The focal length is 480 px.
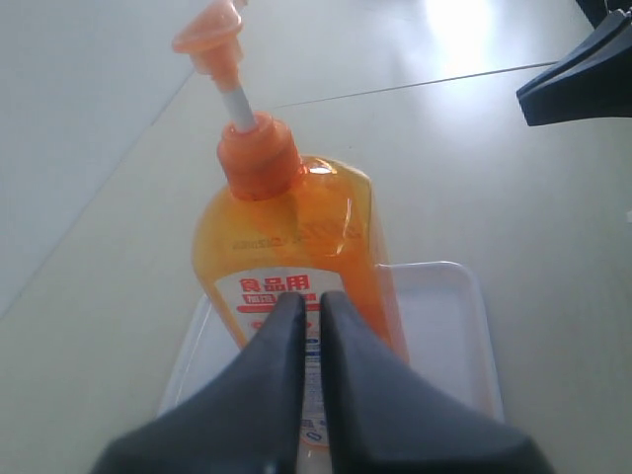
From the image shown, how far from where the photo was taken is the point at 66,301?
53.9 centimetres

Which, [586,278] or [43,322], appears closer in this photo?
[586,278]

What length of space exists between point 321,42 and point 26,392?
2.381 feet

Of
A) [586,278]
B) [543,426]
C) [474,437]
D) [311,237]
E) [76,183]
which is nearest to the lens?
[474,437]

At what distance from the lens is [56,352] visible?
1.592 feet

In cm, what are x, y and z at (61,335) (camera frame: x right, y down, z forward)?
(-25.7, 12.2, 50.0)

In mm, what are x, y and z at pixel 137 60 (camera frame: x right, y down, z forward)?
(-289, -253, 803)

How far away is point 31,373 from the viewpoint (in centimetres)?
47.2

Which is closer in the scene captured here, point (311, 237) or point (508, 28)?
point (311, 237)

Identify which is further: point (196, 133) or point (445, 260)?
point (196, 133)

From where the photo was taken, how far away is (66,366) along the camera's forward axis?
46.7 cm

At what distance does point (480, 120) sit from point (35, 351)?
551 millimetres

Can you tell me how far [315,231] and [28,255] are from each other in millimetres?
513

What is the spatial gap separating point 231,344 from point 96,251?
263mm

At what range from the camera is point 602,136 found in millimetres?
513

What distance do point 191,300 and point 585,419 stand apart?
34.6 centimetres

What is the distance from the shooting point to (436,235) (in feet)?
1.532

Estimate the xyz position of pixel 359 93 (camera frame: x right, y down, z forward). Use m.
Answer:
(0.068, -0.181, 0.724)

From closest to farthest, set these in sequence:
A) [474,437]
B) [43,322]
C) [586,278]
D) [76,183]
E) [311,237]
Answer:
[474,437] → [311,237] → [586,278] → [43,322] → [76,183]

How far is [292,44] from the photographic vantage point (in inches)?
37.23

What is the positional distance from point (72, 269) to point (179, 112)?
361 millimetres

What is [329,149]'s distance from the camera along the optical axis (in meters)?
0.631

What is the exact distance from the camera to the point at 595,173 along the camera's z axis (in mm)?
475
